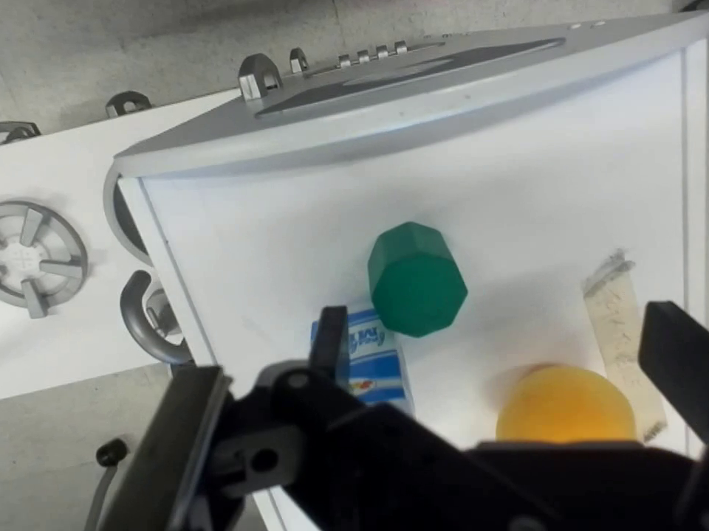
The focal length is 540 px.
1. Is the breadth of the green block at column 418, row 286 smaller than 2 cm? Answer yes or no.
No.
